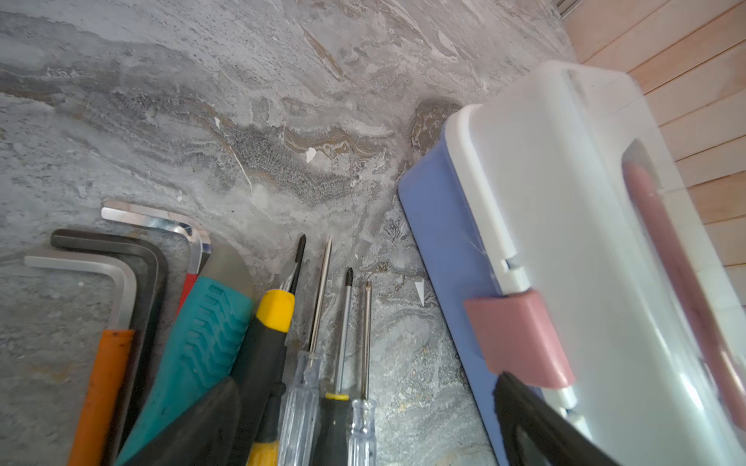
Operator: How far is the pink latch at pixel <521, 335> displaced sideways from the gripper fingers? Use centimeters. Roughly is fine.
Robot: Right by 9 centimetres
Operator: How far should the end effector advance along its axis to be level with the pink latch at pixel <521, 335>? Use centimeters. Roughly is fine.
Robot: About 5 centimetres
